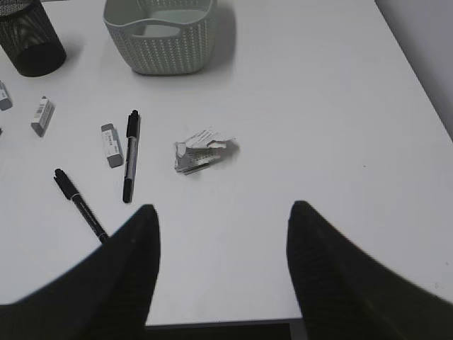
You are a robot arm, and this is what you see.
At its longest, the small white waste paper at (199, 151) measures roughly 0.07 m.
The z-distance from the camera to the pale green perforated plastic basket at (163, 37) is 0.45 m.
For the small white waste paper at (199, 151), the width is 0.04 m.
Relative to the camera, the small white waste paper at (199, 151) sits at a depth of 0.41 m.
